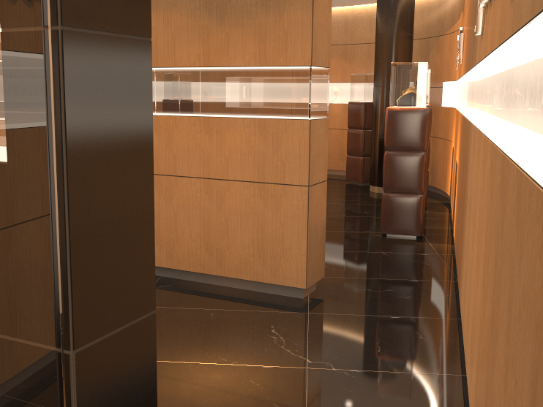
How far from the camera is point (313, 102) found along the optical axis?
16.4 ft

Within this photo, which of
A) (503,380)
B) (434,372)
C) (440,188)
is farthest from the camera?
(440,188)

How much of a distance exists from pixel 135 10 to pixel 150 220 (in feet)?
2.12

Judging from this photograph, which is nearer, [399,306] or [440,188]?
[399,306]

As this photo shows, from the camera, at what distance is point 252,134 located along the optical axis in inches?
204

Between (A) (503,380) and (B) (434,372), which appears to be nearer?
(A) (503,380)

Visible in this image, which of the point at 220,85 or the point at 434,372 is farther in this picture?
the point at 220,85

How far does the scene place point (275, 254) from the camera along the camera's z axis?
526 centimetres

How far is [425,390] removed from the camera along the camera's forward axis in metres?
3.69

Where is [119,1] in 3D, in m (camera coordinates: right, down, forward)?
(-0.43, -0.58, 1.84)

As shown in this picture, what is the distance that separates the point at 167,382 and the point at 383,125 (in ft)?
25.6

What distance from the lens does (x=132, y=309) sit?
2.02 m

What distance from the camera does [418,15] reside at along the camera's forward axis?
11.4 meters

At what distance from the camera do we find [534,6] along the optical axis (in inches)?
66.9

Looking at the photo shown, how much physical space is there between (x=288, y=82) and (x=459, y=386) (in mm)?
2519

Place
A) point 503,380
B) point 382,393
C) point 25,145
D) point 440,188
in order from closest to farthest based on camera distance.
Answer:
point 25,145
point 503,380
point 382,393
point 440,188

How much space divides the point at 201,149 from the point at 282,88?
0.88 m

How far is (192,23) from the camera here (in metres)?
5.27

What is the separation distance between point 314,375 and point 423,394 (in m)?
0.63

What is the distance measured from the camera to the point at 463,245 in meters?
4.83

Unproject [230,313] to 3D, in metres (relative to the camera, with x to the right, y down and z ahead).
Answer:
(-0.31, 0.83, 4.90)

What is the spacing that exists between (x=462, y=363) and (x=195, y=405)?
1709 mm

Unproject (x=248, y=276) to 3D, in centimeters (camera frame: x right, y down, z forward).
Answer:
(-19, 61, 540)
